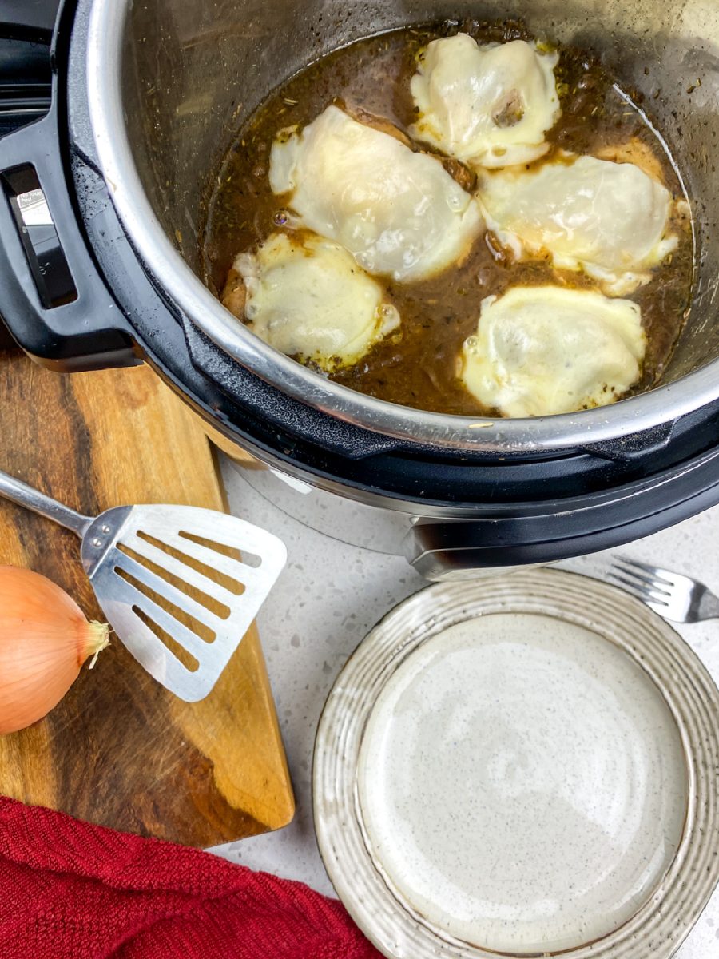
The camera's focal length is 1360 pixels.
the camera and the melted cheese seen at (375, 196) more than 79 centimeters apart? no
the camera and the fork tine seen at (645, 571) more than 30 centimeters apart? yes
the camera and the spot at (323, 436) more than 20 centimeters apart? yes
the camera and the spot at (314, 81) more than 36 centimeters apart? yes
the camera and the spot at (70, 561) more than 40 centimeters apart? yes
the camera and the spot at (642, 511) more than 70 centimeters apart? no
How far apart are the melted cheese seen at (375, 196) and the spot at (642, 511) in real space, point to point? roughly 17.4 centimeters
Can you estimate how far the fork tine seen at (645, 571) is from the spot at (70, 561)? roughly 27.7 centimeters
